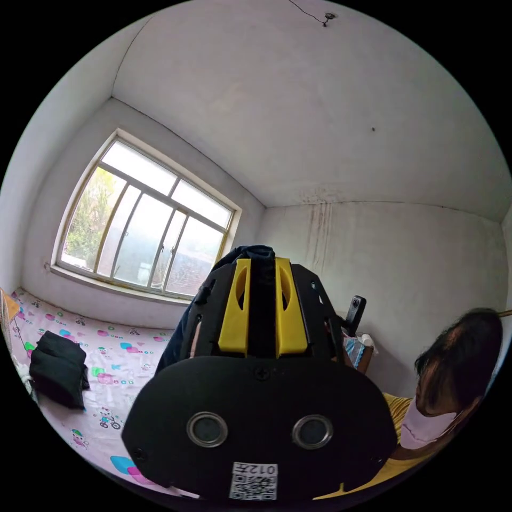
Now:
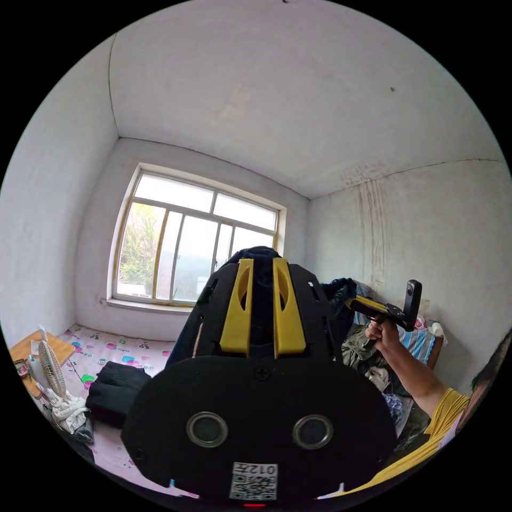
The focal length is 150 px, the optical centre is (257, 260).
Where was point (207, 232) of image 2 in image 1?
[160, 215]
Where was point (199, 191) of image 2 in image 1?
[163, 173]
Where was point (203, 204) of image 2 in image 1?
[164, 186]
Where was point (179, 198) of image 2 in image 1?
[142, 174]
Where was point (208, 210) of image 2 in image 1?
[167, 194]
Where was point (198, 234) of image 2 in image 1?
[151, 216]
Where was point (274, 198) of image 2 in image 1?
[233, 198]
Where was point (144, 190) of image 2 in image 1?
[111, 157]
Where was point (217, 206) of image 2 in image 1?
[177, 192]
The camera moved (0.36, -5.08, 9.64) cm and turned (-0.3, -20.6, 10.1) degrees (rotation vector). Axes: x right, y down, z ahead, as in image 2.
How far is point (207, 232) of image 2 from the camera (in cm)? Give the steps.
In image 1: (160, 215)
Lens distortion: too large to triangulate
Estimated depth ≈ 228.3 cm
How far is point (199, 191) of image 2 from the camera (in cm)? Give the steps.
In image 1: (163, 173)
Lens distortion: too large to triangulate
Estimated depth ≈ 220.2 cm
